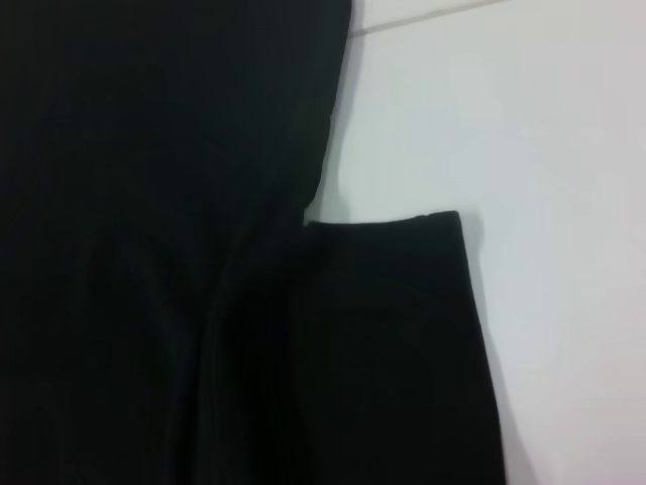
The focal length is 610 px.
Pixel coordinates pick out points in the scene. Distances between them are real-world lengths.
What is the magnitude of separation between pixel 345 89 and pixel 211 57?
3.08 inches

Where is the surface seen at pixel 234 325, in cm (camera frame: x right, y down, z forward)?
(-3.7, 3.2, 24.0)

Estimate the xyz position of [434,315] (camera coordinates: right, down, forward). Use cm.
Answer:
(3.9, 2.7, 22.6)

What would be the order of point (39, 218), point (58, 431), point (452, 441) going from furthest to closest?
point (39, 218), point (58, 431), point (452, 441)

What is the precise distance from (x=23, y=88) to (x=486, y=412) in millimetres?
301

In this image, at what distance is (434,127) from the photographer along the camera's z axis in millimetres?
262

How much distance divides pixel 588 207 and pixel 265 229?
126 millimetres

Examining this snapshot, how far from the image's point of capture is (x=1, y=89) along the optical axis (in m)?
0.352

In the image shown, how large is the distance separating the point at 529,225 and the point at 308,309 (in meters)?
0.091

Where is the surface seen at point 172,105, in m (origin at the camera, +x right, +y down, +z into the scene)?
(-0.079, -0.070, 0.309)

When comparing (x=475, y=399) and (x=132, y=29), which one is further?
(x=132, y=29)

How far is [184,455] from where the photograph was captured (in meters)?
0.230

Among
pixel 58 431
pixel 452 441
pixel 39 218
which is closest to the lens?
pixel 452 441

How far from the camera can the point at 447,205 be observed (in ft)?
0.802

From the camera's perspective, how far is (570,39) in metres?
0.261

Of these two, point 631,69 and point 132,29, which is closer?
point 631,69

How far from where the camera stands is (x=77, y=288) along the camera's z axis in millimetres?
277

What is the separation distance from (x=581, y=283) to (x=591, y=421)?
47 millimetres

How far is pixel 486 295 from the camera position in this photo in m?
0.225

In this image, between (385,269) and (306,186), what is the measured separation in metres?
0.053

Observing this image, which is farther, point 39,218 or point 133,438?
point 39,218

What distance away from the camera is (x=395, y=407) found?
0.710 feet

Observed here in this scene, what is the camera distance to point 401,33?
0.947ft
